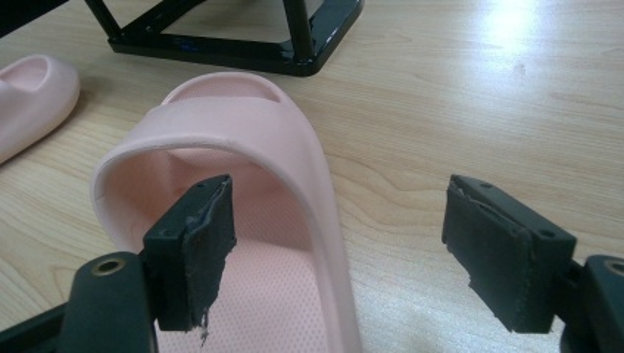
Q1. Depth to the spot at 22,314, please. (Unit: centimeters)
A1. 17.7

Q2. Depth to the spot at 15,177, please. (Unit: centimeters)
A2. 25.5

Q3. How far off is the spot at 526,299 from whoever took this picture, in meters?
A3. 0.069

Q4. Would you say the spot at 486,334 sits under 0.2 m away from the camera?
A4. yes

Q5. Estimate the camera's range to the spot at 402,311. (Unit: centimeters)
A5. 14.7

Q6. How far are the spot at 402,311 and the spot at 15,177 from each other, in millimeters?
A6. 306

